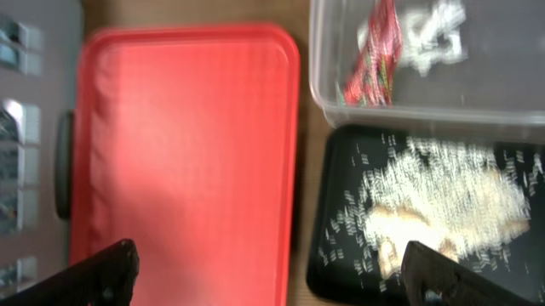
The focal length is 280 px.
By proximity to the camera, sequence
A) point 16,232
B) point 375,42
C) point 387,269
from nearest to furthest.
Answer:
point 375,42
point 387,269
point 16,232

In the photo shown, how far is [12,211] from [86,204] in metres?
0.08

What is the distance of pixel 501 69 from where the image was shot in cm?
27.8

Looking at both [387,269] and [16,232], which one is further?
[16,232]

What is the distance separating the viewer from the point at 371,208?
30.3cm

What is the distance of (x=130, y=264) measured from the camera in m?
0.09

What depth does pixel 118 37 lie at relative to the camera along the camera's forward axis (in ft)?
1.18

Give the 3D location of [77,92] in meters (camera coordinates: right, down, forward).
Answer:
(-0.264, -0.082, 0.374)

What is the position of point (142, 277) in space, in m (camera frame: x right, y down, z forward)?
(-0.169, 0.166, 0.364)

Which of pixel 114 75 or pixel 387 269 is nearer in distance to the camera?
pixel 387 269

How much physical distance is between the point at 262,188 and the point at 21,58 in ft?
1.04

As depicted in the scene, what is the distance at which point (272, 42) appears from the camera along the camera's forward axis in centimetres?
32.6

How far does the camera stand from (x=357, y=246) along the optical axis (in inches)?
12.08

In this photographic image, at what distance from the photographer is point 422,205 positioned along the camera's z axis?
29.2 centimetres

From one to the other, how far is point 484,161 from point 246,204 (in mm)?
260

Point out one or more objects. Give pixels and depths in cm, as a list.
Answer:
- red wrapper [374,59]: 26.9 cm

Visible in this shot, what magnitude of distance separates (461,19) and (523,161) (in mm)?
157

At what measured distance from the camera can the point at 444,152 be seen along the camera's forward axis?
0.29 metres
